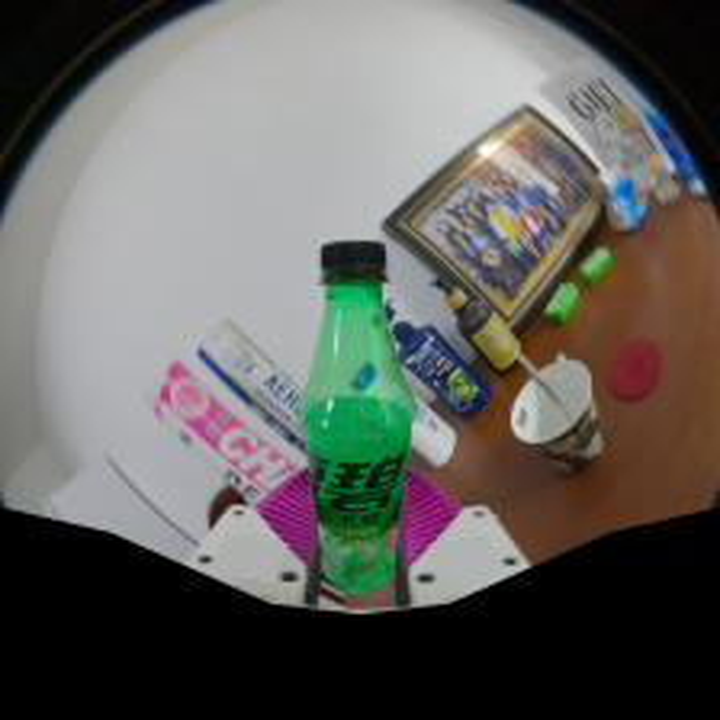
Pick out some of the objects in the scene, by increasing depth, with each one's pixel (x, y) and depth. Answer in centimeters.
- paper cup: [564, 419]; 23.1 cm
- pink box: [245, 461]; 26.0 cm
- blue white package: [226, 351]; 32.6 cm
- small green box: [560, 303]; 40.3 cm
- blue pump bottle: [425, 355]; 43.1 cm
- brown pump bottle: [477, 323]; 43.2 cm
- framed group photo: [503, 223]; 48.1 cm

